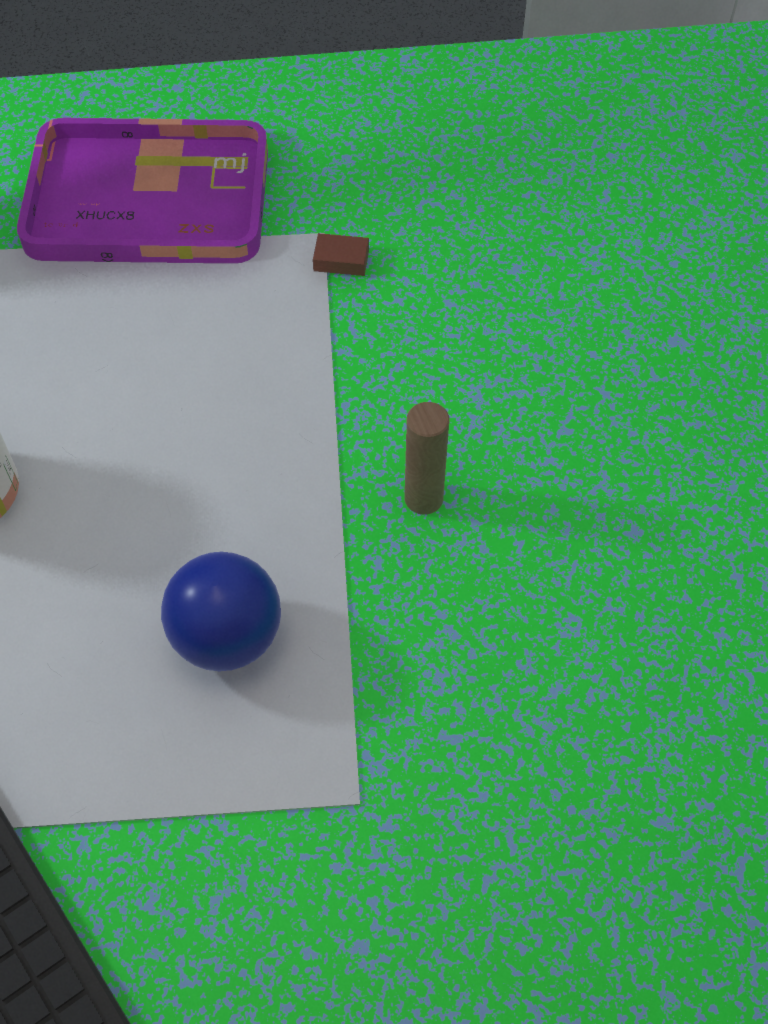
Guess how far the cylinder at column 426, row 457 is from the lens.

73.8 centimetres

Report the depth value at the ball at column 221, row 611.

68.6 centimetres

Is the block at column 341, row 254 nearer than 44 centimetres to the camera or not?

no

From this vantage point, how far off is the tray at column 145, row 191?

92.8 centimetres

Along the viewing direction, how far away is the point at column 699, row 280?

89.2 centimetres

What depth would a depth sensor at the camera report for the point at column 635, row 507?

79.6 centimetres

